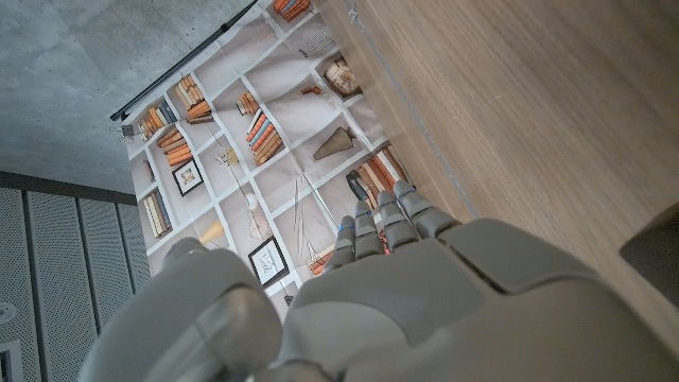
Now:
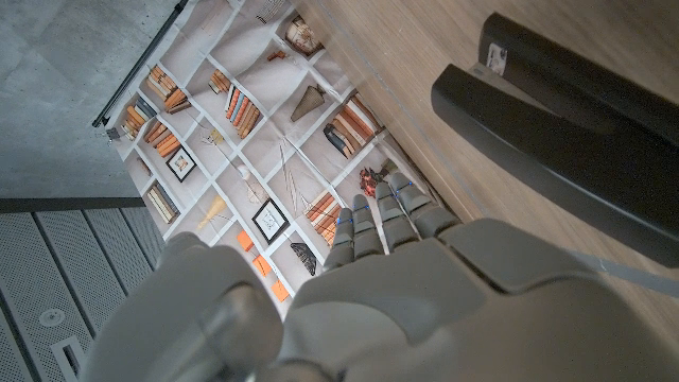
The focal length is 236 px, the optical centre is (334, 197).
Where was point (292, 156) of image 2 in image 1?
[307, 196]
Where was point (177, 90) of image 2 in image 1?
[203, 102]
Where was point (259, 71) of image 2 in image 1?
[290, 102]
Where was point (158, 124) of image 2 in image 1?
[175, 131]
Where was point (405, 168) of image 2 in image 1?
hidden
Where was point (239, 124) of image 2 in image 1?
[258, 150]
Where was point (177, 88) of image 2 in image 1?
[204, 100]
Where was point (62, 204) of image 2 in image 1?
[57, 187]
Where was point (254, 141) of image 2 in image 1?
[269, 171]
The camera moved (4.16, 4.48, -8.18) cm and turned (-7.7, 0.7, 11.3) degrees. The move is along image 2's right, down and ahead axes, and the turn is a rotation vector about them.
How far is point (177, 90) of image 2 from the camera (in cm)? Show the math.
Match in image 1: (203, 102)
Lens distortion: small, but non-square pixels can throw off triangulation
Depth by eye ≈ 91.0 cm
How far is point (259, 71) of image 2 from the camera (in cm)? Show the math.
Match in image 1: (290, 102)
Lens distortion: small, but non-square pixels can throw off triangulation
Depth by eye ≈ 80.4 cm
